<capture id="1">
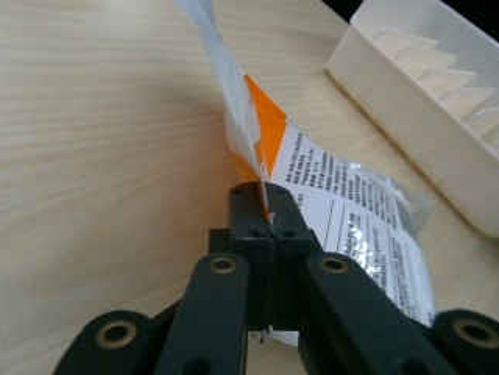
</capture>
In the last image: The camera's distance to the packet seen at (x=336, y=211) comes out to 16.7 cm.
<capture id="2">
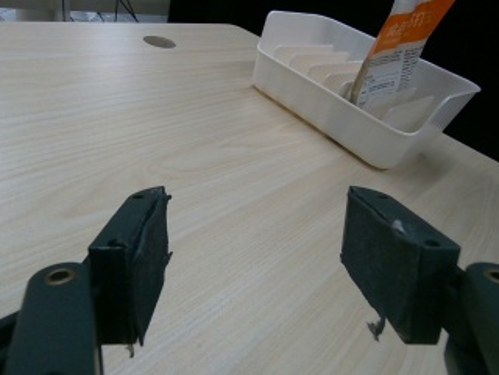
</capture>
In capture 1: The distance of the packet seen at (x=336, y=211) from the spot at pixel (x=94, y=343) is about 13.3 cm.
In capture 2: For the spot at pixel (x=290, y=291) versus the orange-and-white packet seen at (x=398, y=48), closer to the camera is the spot at pixel (x=290, y=291).
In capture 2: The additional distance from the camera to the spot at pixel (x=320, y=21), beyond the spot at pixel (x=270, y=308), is 28.1 cm.
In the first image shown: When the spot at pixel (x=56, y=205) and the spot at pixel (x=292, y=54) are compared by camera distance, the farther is the spot at pixel (x=292, y=54).
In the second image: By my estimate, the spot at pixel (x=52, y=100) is 30.5 cm from the camera.
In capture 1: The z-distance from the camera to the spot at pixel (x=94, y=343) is 5.3 cm.
